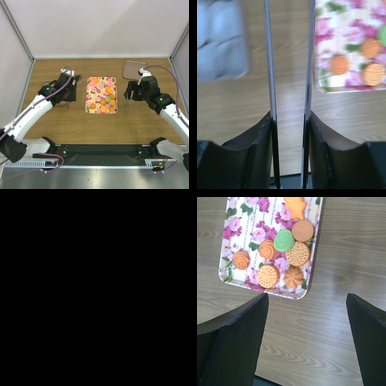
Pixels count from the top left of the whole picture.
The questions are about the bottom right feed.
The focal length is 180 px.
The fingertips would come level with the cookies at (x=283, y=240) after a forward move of 19 centimeters.
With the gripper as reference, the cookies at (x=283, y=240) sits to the left.
